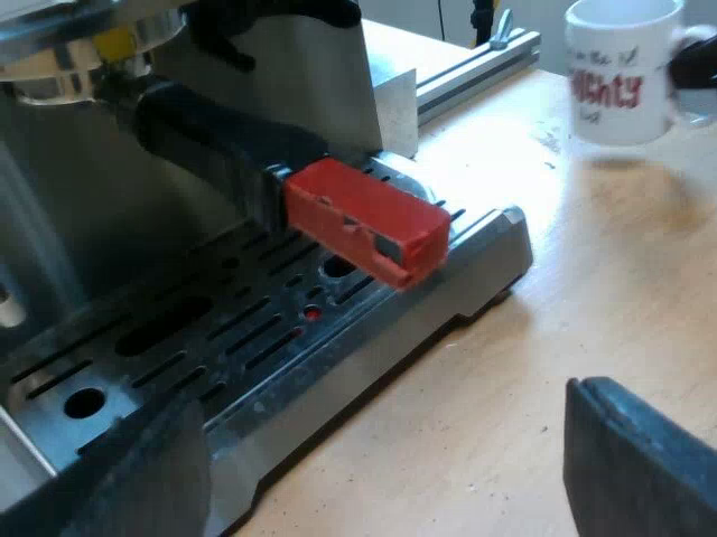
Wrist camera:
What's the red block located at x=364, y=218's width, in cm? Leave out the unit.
2.4
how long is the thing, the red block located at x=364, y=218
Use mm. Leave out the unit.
50
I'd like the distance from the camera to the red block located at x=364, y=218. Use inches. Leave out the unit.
6.9
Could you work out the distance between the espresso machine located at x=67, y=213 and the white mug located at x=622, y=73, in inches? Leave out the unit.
15.2
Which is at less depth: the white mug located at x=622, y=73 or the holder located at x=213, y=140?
holder
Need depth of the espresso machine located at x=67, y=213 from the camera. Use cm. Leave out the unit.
32.9
